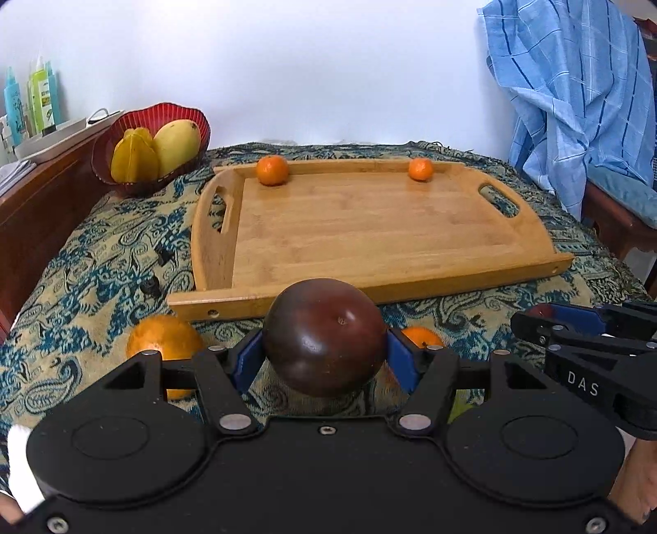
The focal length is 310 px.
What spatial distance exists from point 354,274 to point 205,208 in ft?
0.488

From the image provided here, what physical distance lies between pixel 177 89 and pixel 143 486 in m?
0.737

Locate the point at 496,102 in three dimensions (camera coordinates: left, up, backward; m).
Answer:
(-0.459, 0.423, -0.659)

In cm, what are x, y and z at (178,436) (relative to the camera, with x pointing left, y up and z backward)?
(3.1, -3.7, -5.1)

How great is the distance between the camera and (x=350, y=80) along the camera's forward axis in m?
0.606

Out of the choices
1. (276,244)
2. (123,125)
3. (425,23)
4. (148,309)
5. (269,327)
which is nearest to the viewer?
(269,327)

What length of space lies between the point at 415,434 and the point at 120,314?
0.253 meters

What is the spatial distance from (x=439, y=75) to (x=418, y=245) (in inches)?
22.61

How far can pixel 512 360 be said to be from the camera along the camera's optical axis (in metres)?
0.084

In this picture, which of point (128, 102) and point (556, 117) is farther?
point (128, 102)

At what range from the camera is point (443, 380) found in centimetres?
7.8

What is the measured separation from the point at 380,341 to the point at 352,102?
2.101 feet

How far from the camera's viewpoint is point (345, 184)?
1.267 feet

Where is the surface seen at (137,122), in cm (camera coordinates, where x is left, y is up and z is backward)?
(36.5, 26.4, -46.5)

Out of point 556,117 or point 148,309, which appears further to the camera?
point 556,117

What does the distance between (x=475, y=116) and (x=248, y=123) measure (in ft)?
1.893

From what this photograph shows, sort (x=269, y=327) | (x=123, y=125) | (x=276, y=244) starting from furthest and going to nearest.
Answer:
(x=123, y=125)
(x=276, y=244)
(x=269, y=327)

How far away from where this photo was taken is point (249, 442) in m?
0.054

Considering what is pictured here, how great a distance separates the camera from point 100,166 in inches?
15.03

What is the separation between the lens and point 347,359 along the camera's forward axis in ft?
0.407

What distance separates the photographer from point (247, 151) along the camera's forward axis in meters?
0.551

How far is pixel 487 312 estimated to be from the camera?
0.226m

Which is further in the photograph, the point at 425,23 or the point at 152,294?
the point at 425,23
